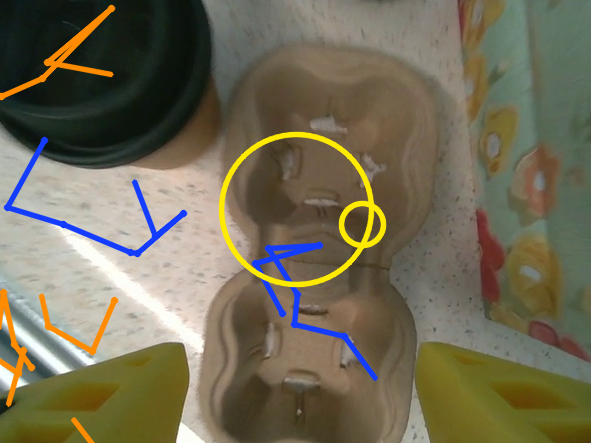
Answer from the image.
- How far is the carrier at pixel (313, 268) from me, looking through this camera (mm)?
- Maybe 177 millimeters.
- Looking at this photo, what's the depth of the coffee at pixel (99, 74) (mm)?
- I'd estimate 122 millimeters.
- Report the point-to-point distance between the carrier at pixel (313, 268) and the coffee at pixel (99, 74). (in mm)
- 118 millimeters or so.
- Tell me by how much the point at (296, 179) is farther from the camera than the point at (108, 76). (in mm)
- 99 millimeters behind.
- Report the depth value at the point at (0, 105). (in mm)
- The depth is 117 millimeters.
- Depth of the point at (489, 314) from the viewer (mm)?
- It's about 215 millimeters away.
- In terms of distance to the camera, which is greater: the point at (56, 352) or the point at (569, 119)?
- The point at (56, 352), by depth.
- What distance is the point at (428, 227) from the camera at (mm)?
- Close to 222 millimeters.
